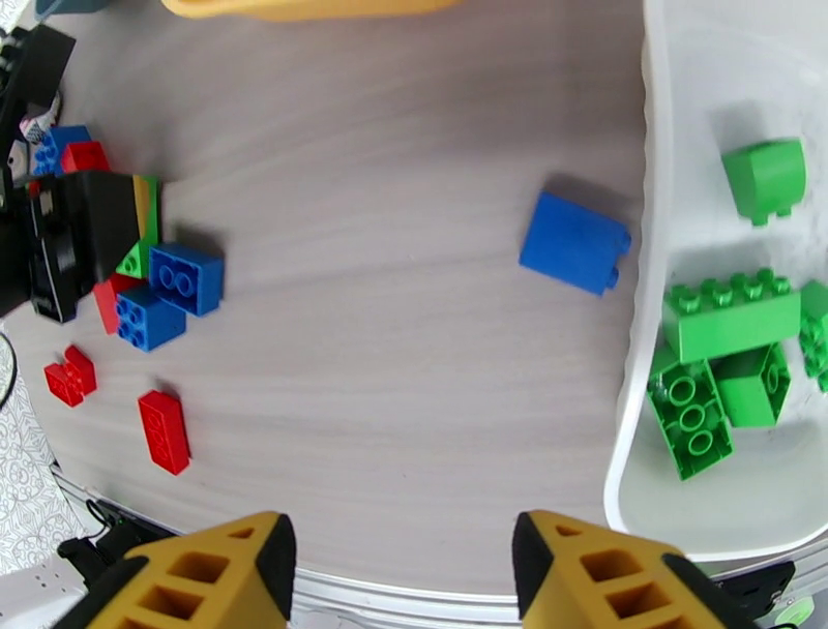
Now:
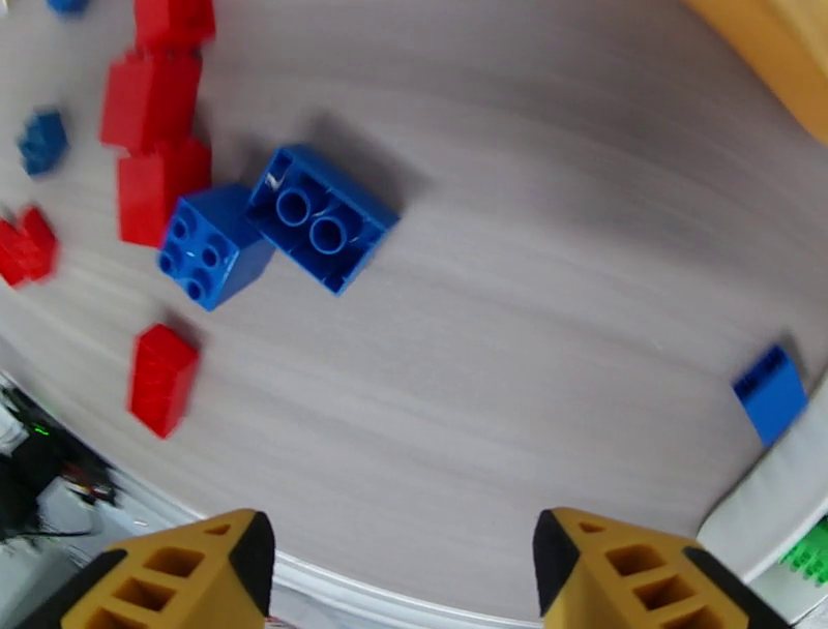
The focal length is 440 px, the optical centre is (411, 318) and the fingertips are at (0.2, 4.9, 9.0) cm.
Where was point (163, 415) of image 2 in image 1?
[168, 453]
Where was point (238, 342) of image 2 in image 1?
[195, 383]
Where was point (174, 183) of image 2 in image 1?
[120, 291]
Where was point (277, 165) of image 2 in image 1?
[153, 257]
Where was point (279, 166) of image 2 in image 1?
[153, 257]
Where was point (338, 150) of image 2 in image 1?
[186, 237]
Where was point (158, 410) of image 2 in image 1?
[165, 450]
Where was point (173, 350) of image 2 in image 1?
[160, 401]
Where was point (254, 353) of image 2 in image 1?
[203, 386]
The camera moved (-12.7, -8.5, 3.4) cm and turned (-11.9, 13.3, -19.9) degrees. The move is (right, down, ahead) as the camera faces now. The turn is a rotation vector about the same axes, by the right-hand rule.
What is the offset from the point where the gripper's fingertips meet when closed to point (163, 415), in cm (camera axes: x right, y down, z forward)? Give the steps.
In image 1: (168, 453)
Lens distortion: too large to triangulate
Depth by eye ≈ 21.1 cm
Right of the camera ≈ -14.0 cm
Down from the camera ≈ 5.4 cm
Offset = (right, down, depth) − fingertips = (-14.0, 5.4, 21.1) − (0.2, 4.9, 9.0) = (-14.2, 0.5, 12.1) cm
Would closing now pinch that exact spot? no
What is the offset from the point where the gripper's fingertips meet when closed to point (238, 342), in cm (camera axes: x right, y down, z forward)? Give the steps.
In image 1: (195, 383)
Lens distortion: too large to triangulate
Depth by eye ≈ 20.0 cm
Right of the camera ≈ -8.4 cm
Down from the camera ≈ 1.2 cm
Offset = (right, down, depth) − fingertips = (-8.4, 1.2, 20.0) − (0.2, 4.9, 9.0) = (-8.6, -3.7, 11.0) cm
Would closing now pinch that exact spot? no
